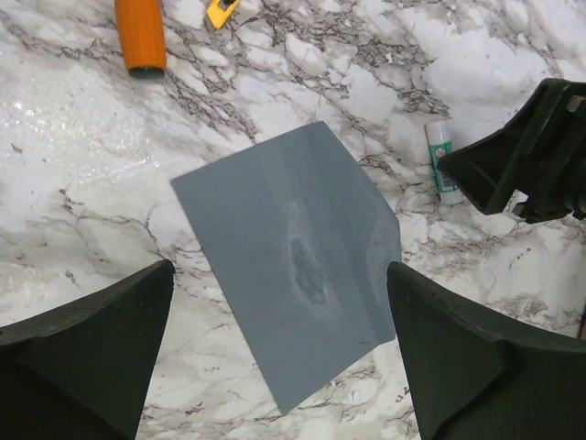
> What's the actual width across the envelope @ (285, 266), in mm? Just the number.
166
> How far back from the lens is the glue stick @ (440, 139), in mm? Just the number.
353
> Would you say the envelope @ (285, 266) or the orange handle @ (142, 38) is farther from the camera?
envelope
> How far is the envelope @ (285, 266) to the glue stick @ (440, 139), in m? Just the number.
0.201
